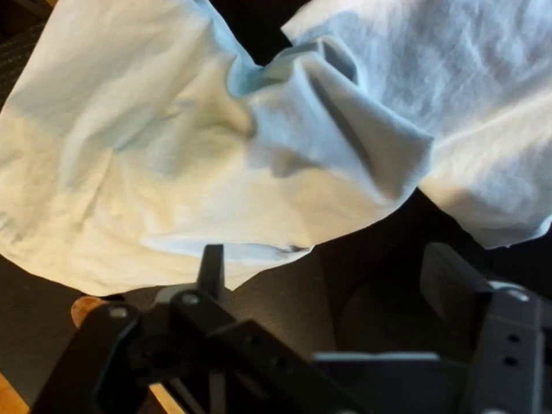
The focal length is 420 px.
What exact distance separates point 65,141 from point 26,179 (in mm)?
49

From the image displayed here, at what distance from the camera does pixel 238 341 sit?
9.1cm

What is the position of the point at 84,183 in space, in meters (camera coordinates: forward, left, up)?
(0.265, 0.123, 0.015)

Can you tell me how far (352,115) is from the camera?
0.786 ft

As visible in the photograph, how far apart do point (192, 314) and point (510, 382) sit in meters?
0.071

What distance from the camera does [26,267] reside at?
12.10 inches

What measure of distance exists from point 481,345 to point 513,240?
11.08 inches

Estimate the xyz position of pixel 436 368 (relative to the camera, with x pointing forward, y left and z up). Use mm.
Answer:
(95, -35, -35)

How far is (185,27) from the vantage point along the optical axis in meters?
0.255

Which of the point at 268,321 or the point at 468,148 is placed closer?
the point at 468,148

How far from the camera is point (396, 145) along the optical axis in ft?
0.764

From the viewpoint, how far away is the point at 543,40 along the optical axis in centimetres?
29.9

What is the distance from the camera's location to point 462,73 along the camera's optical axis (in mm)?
307

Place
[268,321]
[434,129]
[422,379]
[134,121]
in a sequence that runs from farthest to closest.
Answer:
[268,321] > [434,129] > [134,121] > [422,379]

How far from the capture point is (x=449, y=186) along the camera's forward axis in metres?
0.330

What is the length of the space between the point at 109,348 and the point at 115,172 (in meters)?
0.175

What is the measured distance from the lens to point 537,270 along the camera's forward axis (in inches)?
15.02

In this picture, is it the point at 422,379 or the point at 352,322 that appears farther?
the point at 352,322

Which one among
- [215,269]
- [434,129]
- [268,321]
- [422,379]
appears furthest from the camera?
[268,321]

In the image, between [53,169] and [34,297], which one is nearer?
[53,169]

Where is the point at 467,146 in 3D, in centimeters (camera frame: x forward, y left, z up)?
(32.5, -14.1, 4.5)

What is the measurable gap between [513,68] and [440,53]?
5.3cm

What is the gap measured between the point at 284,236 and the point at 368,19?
0.155 meters
